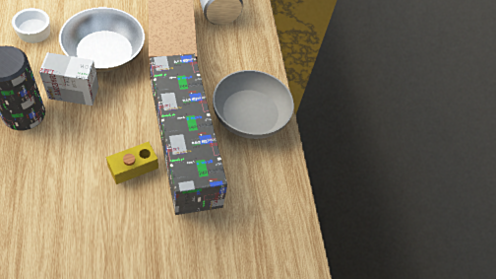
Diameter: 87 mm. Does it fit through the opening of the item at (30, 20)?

no

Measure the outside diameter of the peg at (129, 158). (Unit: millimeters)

17

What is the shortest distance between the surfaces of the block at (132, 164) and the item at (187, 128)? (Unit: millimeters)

12

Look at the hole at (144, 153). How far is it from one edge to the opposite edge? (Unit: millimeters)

17

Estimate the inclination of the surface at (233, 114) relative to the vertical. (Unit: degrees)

90

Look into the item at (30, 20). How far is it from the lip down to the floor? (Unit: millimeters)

19

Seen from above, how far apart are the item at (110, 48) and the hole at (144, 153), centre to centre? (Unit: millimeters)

235

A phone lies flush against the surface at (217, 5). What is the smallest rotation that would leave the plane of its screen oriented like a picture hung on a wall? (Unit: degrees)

1

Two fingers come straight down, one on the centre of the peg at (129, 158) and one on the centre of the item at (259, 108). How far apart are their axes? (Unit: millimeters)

221

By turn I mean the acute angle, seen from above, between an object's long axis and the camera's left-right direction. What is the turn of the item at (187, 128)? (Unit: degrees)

76

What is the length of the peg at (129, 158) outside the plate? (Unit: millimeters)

6

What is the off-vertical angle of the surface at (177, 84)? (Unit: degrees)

90

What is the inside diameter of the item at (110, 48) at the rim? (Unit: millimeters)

135

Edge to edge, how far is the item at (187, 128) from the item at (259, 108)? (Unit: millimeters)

17

